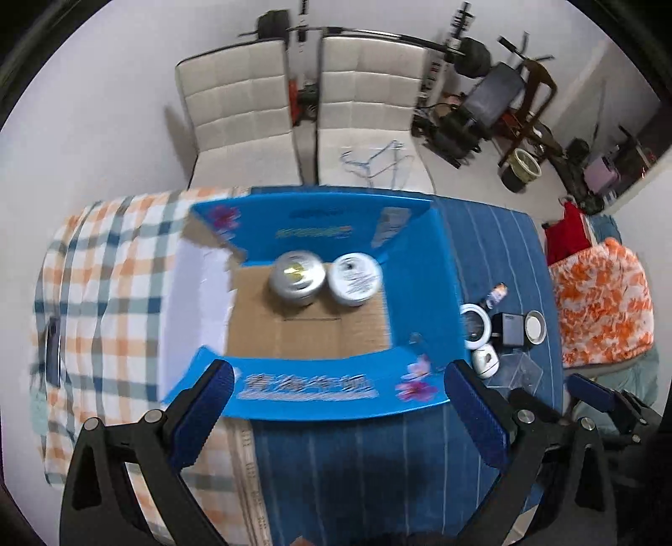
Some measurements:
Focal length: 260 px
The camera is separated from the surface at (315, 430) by 32.0 cm.
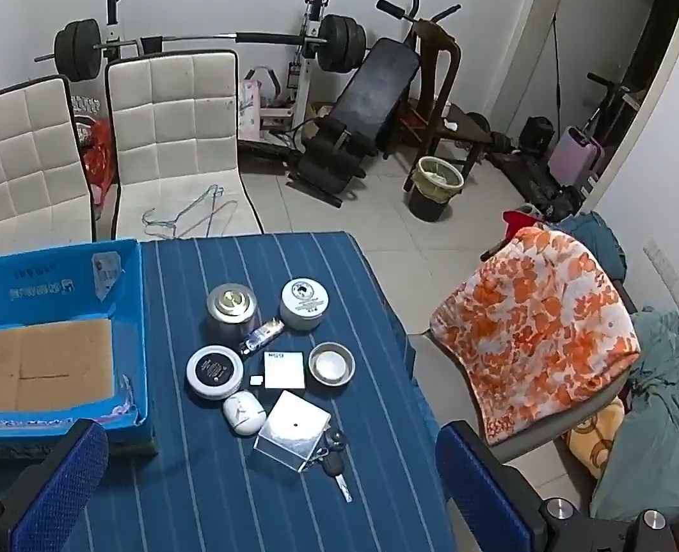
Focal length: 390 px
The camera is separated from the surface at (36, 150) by 88.4 cm.
